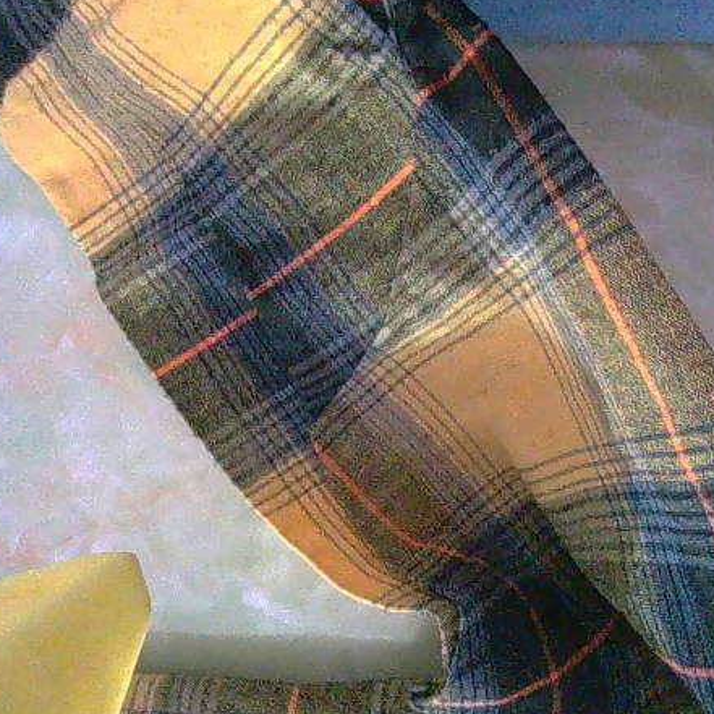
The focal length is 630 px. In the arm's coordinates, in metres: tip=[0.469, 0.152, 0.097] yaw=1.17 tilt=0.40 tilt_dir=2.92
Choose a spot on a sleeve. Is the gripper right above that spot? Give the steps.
Sleeve: at (442, 345)
Going straight down, the gripper lands at: (477, 455)
Error right in the image ≈ -0.007 m
Error up in the image ≈ 0.030 m
Image right, in the arm's axes = (cos(yaw), sin(yaw)) = (cos(1.17), sin(1.17)) = (0.390, 0.921)
Image up, in the arm's axes = (-sin(yaw), cos(yaw)) = (-0.921, 0.390)
Move = error right * image right + error up * image up = -0.007 * (0.390, 0.921) + 0.030 * (-0.921, 0.390) = (-0.030, 0.005) m
Goal = tip + move = (0.469, 0.152) + (-0.030, 0.005) = (0.439, 0.157) m
Distance to move = sqrt((-0.030)^2 + 0.005^2) = 0.030 m
Lined up (within 0.02 m)? 0.030 >= 0.02, so no
